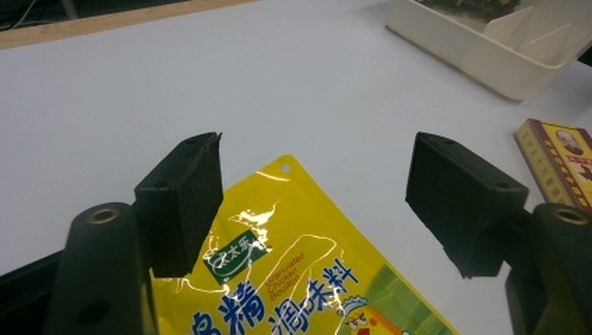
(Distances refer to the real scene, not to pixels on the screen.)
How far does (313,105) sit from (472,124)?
0.17 meters

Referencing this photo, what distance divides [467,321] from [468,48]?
30.5cm

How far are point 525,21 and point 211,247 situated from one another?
48.9cm

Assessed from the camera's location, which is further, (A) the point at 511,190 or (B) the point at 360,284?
(B) the point at 360,284

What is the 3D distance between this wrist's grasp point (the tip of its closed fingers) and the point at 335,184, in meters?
0.13

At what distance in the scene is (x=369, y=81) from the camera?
0.34m

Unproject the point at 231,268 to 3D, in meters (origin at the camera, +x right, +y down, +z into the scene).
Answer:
(-0.036, 0.057, 0.169)

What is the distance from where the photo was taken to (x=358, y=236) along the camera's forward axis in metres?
0.20

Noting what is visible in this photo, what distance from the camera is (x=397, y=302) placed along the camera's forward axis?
175 millimetres

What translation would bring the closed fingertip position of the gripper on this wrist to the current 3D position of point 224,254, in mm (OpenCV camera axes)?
(-51, 44, 62)

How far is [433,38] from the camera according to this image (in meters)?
0.38

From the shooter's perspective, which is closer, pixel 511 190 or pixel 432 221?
pixel 511 190

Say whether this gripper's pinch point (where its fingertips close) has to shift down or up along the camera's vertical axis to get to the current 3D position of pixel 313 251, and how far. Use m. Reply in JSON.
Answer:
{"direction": "down", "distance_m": 0.046}

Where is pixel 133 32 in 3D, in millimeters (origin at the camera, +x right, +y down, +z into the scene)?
(-181, -151, 337)

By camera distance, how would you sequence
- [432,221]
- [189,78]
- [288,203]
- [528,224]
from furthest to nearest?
[189,78]
[288,203]
[432,221]
[528,224]

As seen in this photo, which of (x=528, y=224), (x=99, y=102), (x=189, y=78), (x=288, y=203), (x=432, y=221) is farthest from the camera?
(x=189, y=78)

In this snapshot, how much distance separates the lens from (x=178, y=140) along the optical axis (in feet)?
0.80

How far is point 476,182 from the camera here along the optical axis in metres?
0.08

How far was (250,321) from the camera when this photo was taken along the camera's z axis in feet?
0.51

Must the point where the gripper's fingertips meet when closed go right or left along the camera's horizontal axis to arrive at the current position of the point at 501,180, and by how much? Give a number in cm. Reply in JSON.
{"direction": "right", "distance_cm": 4.2}

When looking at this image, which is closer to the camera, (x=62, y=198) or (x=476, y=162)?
(x=476, y=162)

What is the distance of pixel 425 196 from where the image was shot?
0.315 ft

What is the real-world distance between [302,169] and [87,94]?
203mm

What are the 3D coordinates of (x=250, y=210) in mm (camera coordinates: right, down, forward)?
(-28, 28, 194)

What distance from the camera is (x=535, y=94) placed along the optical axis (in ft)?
1.12

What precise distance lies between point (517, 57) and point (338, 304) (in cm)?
32.4
